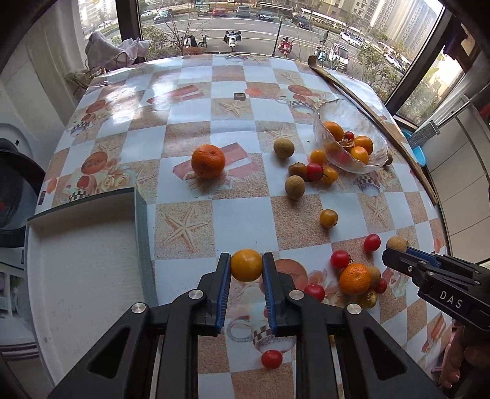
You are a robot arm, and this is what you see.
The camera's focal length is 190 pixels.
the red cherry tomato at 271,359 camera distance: 14cm
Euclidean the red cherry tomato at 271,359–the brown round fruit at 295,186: 18cm
